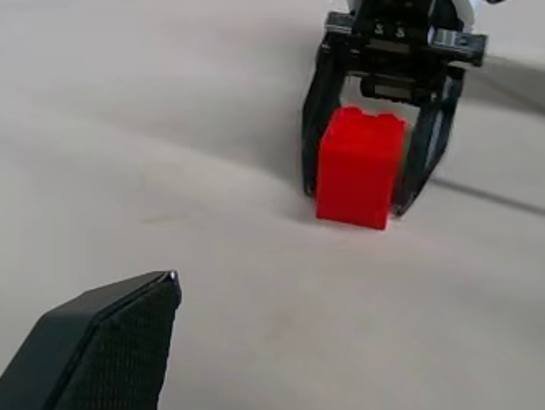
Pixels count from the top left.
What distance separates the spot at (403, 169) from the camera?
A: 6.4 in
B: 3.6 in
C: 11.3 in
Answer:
C
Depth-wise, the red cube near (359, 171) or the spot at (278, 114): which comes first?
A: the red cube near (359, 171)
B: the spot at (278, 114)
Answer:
A
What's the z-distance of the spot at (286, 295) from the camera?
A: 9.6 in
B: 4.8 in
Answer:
A
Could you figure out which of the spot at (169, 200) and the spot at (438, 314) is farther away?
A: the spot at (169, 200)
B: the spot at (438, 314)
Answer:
A
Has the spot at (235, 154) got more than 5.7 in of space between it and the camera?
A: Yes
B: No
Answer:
A
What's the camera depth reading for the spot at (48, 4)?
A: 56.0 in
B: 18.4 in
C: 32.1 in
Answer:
B
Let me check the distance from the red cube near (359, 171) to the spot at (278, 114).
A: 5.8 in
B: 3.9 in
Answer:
B
